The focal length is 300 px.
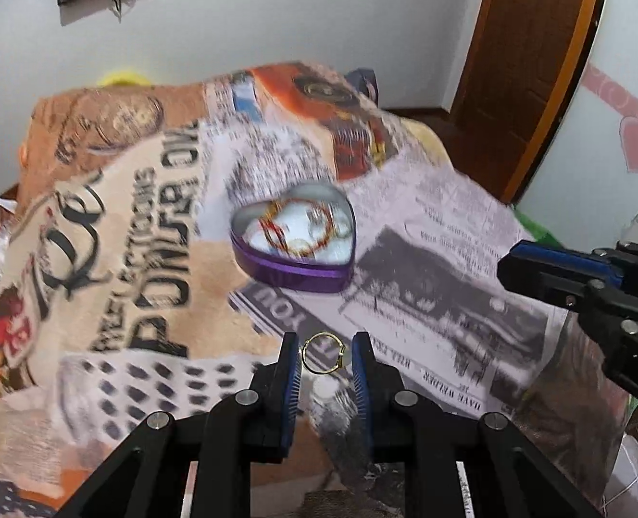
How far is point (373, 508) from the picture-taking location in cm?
10.3

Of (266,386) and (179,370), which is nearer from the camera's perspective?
(266,386)

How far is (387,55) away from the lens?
1.418 meters

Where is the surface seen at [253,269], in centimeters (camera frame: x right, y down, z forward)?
(-5.0, 0.8, 22.2)

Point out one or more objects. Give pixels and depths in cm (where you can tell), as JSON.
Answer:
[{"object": "gold ring", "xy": [322, 352]}, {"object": "purple heart-shaped tin", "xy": [296, 273], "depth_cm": 20.9}, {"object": "wooden door", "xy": [519, 55], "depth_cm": 115.2}]

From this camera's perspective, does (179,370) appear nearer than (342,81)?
Yes

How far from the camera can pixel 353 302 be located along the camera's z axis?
8.43 inches

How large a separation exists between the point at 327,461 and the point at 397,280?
0.474 feet

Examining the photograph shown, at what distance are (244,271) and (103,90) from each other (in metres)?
0.546

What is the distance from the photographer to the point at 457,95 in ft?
5.735

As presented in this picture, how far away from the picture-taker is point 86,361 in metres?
0.123

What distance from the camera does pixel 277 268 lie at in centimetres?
21.1

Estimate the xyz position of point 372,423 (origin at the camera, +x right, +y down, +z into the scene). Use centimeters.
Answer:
(1.4, 4.5, 7.1)

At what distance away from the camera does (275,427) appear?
0.070m

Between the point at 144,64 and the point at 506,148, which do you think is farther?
the point at 506,148

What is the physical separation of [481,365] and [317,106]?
55.7 cm

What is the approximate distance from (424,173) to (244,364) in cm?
28.9

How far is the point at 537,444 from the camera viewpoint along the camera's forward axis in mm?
120
